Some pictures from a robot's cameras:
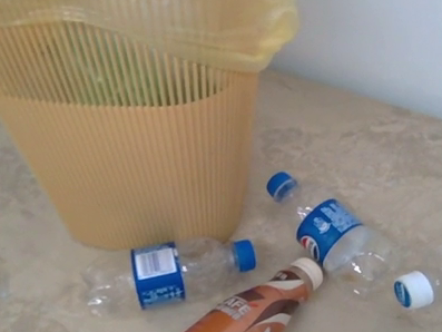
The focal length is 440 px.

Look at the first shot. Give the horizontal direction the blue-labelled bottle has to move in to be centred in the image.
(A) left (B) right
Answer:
(A)
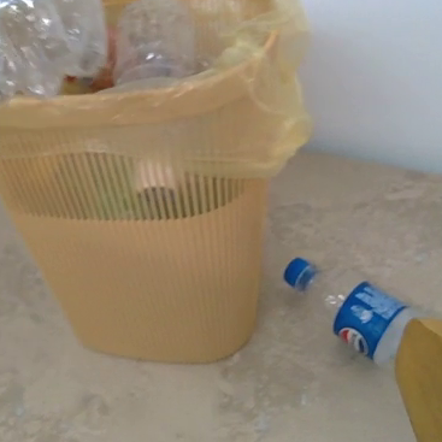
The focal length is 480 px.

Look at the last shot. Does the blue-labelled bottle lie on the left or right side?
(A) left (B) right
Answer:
(A)
